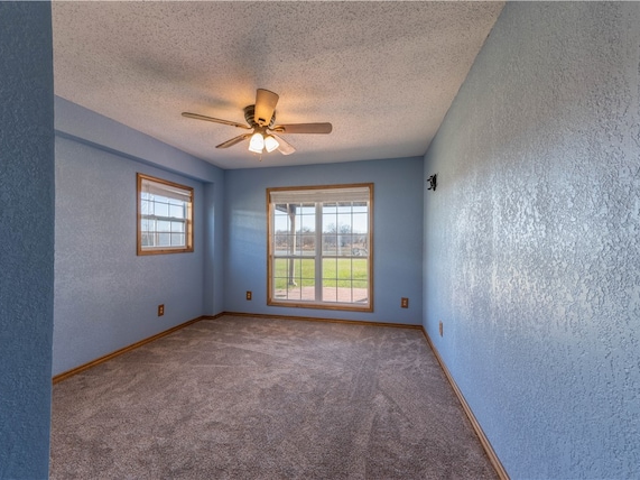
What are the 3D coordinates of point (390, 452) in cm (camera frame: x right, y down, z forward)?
(40, 120, 175)

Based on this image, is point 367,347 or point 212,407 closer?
point 212,407

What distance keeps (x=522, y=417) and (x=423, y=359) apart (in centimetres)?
177

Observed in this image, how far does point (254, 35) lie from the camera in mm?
1656

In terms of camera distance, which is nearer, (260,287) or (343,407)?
(343,407)

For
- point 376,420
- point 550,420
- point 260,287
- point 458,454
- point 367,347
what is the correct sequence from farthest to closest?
point 260,287
point 367,347
point 376,420
point 458,454
point 550,420

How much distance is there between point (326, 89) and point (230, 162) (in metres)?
2.43

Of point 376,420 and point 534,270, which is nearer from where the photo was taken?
point 534,270

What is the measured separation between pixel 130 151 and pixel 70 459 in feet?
8.48

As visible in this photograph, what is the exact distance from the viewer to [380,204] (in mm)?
4327

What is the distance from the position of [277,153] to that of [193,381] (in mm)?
2723

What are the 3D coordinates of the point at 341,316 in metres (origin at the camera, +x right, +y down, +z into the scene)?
(0.30, 1.11, 4.44)

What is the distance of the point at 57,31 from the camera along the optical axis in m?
1.57

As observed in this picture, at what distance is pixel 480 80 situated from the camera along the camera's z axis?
1.86 m

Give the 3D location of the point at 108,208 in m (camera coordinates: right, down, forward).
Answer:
(-2.13, -0.32, 2.97)

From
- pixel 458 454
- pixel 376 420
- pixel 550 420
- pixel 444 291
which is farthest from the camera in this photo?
pixel 444 291

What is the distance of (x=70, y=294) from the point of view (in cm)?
260

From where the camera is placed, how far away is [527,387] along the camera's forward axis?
1309mm

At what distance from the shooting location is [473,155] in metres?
2.01

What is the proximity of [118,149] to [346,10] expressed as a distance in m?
2.52

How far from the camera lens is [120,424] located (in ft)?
6.32

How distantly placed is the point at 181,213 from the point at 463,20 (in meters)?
3.72

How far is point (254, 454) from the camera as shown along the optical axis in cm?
170
